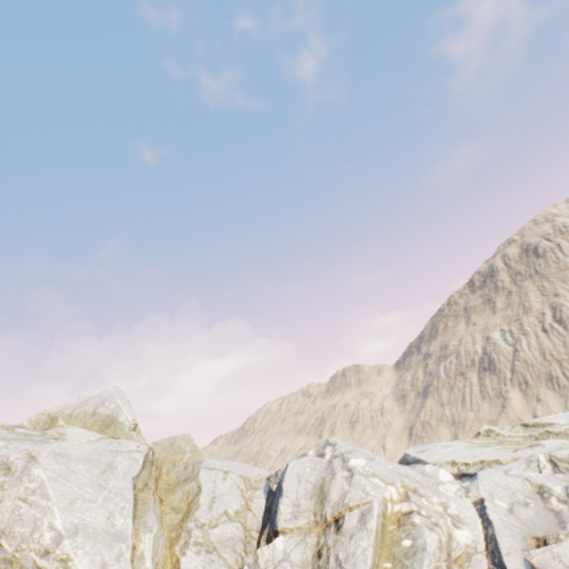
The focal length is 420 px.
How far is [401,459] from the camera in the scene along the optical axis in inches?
1121

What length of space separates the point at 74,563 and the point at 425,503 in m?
10.7

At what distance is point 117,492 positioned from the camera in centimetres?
1379

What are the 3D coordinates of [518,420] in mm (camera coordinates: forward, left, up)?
(58706, -32920, -19311)

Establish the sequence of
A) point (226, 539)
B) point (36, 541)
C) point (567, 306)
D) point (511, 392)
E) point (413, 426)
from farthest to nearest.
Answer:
point (413, 426), point (567, 306), point (511, 392), point (226, 539), point (36, 541)

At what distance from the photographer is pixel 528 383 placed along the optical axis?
209ft

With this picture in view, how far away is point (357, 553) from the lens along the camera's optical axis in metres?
11.9

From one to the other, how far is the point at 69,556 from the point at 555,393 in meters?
65.1

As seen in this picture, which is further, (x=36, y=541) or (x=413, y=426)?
(x=413, y=426)

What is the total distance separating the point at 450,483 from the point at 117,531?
1151 centimetres

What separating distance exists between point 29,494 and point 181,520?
502 cm

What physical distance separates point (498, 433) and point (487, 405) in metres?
43.8

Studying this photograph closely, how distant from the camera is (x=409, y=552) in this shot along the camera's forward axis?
1200cm

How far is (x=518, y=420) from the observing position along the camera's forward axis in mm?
58706

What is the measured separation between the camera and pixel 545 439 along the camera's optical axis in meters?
25.8

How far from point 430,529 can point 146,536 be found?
28.7 feet

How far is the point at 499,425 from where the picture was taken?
60.3 meters

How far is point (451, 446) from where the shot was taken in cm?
2724

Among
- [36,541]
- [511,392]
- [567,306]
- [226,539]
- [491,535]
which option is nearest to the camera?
[36,541]

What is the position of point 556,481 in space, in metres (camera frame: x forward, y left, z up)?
(16.56, -10.88, -7.91)

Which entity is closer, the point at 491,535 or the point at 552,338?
the point at 491,535

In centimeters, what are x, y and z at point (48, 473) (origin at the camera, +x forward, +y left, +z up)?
(1316, 743, -598)
